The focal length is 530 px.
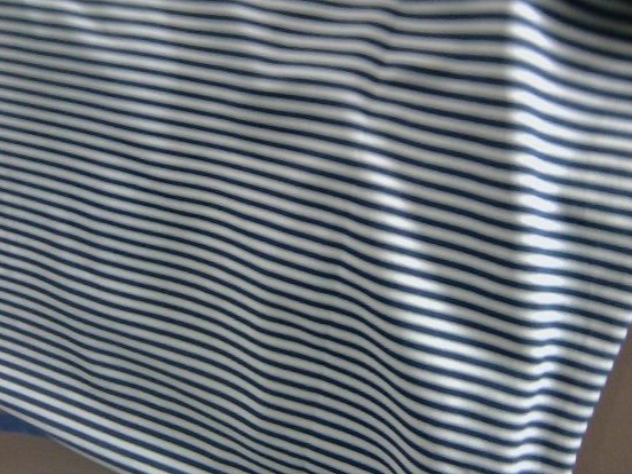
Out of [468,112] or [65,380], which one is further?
[65,380]

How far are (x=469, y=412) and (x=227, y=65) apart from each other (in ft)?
0.645

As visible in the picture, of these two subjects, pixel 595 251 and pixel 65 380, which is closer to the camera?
pixel 595 251

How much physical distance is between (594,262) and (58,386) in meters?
0.290

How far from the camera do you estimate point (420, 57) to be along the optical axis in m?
0.232

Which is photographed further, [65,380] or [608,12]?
[65,380]

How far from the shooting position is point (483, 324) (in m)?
0.230

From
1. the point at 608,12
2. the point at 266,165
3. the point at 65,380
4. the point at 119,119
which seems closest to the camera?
the point at 608,12

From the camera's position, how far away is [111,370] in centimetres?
29.8

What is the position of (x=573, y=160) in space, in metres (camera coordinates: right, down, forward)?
(0.105, -0.031, 0.219)

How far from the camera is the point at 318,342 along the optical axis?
260 millimetres

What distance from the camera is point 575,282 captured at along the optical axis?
0.222 metres

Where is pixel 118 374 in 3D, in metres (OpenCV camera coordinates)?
(-0.112, 0.078, 0.297)

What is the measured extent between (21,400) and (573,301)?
306 mm

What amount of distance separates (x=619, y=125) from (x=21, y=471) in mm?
373

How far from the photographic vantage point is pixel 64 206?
0.298 m

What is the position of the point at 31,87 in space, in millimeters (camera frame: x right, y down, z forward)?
(-162, -85, 299)

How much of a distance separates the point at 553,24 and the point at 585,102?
34 mm

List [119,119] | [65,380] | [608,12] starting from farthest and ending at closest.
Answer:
[65,380], [119,119], [608,12]

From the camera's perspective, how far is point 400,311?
23.6 centimetres

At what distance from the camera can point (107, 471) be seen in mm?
305

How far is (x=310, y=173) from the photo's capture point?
24.9cm

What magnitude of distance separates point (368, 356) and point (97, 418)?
165 millimetres
